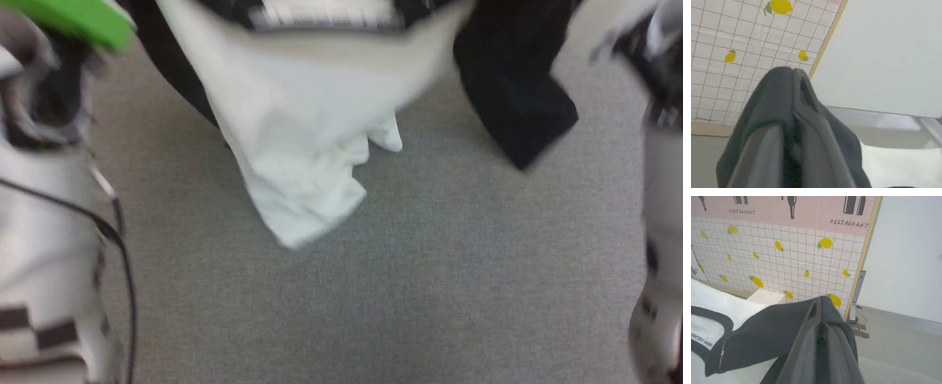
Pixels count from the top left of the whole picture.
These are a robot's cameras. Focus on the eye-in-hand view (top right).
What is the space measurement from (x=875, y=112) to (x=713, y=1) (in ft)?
4.111

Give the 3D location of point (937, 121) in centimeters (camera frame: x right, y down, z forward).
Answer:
(80.7, 17.5, 174.6)

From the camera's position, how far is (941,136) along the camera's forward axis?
1.708 m

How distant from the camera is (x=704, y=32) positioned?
62.8 centimetres

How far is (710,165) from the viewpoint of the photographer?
0.802m

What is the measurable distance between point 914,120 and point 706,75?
1.447 meters

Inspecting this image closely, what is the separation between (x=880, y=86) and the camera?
1339 mm

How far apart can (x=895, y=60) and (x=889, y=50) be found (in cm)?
8.3

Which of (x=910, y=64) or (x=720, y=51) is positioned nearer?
(x=720, y=51)

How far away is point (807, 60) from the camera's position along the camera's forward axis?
0.821 meters

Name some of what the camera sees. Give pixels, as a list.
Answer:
- garment (922, 168)

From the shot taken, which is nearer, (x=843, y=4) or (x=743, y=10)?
(x=743, y=10)

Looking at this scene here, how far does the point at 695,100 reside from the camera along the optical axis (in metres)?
0.760

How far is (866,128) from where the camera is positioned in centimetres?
142.1

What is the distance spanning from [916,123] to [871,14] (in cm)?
96.1

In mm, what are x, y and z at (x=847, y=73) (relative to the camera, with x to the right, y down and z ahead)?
(147, -103, 1197)

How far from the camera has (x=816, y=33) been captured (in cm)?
76.8
